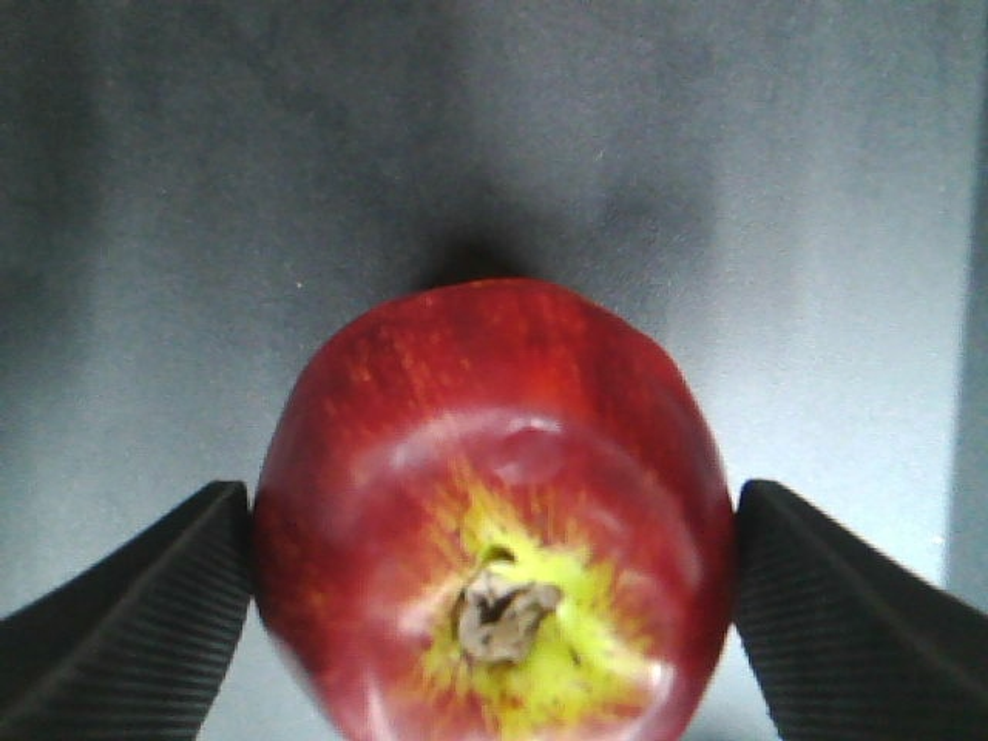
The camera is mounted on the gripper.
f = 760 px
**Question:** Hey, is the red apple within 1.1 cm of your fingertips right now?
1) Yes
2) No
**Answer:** 2)

